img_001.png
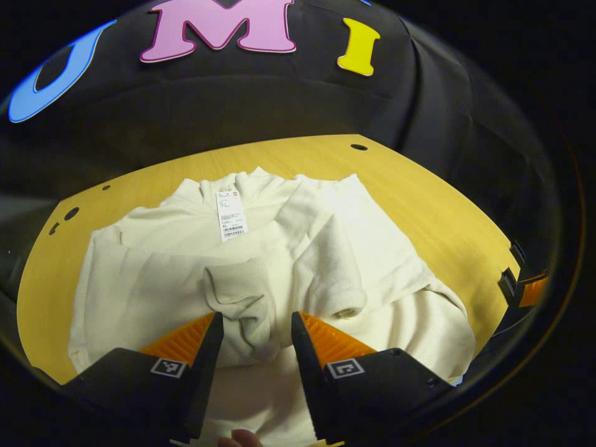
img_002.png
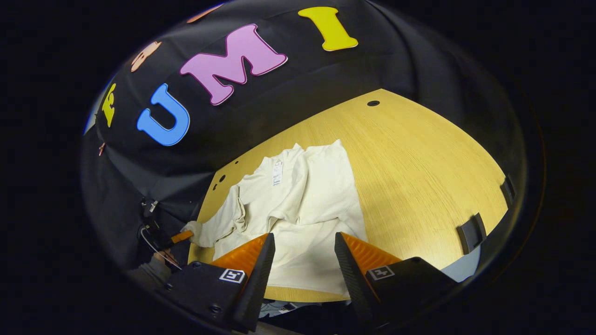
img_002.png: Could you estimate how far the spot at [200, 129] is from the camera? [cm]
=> 56.8 cm
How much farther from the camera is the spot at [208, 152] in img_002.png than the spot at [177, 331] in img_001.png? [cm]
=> 60.4 cm
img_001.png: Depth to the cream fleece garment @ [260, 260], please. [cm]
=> 21.4 cm
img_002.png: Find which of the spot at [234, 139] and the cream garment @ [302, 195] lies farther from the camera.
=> The spot at [234, 139]
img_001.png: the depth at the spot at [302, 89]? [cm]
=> 43.6 cm
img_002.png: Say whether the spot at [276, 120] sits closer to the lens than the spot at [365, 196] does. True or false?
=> False
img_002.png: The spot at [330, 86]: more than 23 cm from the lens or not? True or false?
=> True
